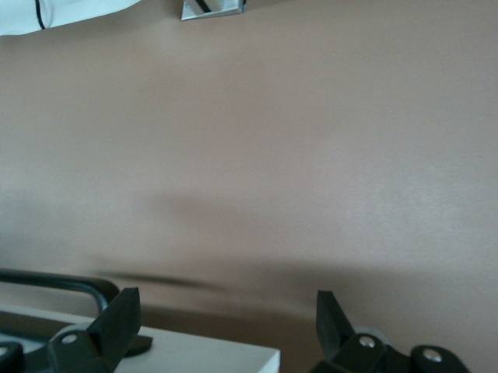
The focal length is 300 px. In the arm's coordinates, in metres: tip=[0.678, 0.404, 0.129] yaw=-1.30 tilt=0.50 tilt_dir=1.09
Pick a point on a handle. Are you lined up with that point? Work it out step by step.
Handle: at (63, 282)
Where the gripper would land: (289, 278)
Gap right in the picture ~ -0.183 m
Gap up in the picture ~ -0.001 m
Picture right, in the arm's axes = (cos(yaw), sin(yaw)) = (cos(-1.30), sin(-1.30)) = (0.267, -0.964)
Picture up, in the arm's axes = (-sin(yaw), cos(yaw)) = (0.964, 0.267)
Move = gap right * picture right + gap up * picture up = -0.183 * (0.267, -0.964) + (-0.001) * (0.964, 0.267) = (-0.050, 0.176) m
Target = tip + move = (0.678, 0.404) + (-0.050, 0.176) = (0.628, 0.580) m
Length of the move = sqrt((-0.050)**2 + 0.176**2) = 0.183 m
Lined up (within 0.02 m)? 0.183 >= 0.02, so no
